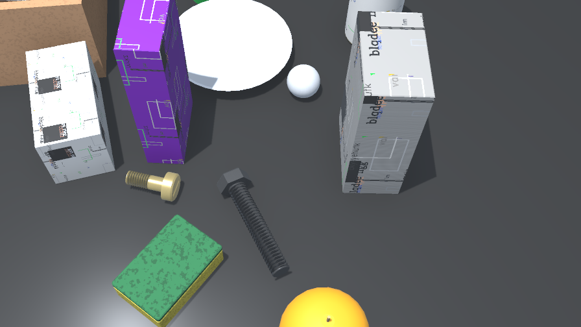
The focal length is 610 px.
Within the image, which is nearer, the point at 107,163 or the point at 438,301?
the point at 438,301

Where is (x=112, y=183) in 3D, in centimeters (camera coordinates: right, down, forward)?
(-19.5, 2.2, 67.0)

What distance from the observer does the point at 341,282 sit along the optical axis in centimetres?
62.0

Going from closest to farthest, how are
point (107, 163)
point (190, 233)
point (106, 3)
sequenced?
1. point (190, 233)
2. point (107, 163)
3. point (106, 3)

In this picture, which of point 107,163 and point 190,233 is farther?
point 107,163

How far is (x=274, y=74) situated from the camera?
2.400 ft

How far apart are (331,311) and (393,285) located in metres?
0.117

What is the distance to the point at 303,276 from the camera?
2.042ft

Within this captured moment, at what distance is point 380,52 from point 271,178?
202 millimetres

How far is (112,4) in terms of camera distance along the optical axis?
2.669 feet

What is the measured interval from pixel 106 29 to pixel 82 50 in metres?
0.124

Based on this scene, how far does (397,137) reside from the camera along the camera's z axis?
0.581 meters

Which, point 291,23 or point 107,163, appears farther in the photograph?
point 291,23

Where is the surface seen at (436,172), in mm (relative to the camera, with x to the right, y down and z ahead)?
(165, 11, 693)

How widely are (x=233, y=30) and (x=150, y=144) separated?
0.718 ft

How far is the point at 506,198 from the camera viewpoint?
67.9 cm

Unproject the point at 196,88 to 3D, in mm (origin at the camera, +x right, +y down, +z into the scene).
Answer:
(-114, -91, 744)

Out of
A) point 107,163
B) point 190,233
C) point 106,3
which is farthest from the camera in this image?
point 106,3

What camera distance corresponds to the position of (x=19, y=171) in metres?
0.674

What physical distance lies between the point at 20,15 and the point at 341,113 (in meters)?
0.363

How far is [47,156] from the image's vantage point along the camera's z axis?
0.623 meters

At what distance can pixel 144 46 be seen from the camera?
20.89 inches

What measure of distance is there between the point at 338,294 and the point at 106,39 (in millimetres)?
452
